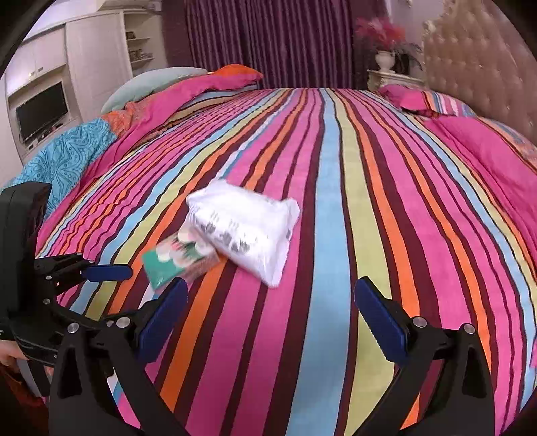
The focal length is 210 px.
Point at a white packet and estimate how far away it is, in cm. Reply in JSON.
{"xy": [248, 226], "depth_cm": 17.2}
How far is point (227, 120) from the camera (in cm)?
57.6
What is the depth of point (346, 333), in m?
0.13
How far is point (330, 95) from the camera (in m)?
0.82
